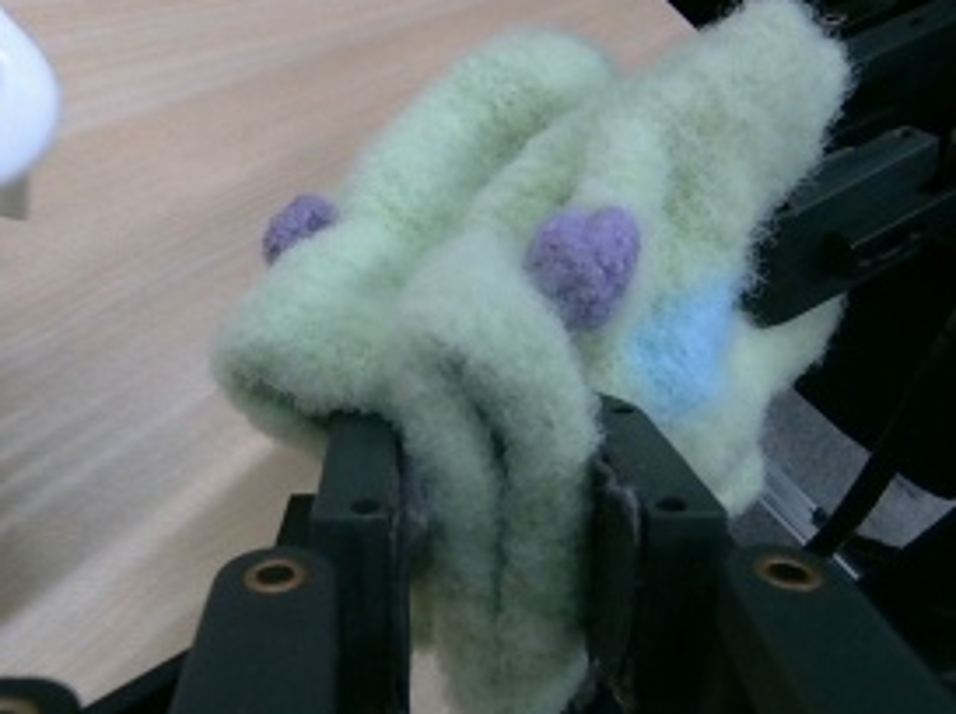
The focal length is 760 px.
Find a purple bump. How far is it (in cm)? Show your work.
Position in the image: (586, 243)
Endpoints: (558, 216), (620, 300)
Size in the image = √((620 - 558)² + (300 - 216)²) = 104 px
Real size ≈ 1.2 cm
Depth = focal length · real size / size in the image = 760 · 1.2 / 104 = 8.8 cm
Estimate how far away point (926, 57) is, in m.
0.156
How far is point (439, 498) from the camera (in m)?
0.088
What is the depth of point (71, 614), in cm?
14.7
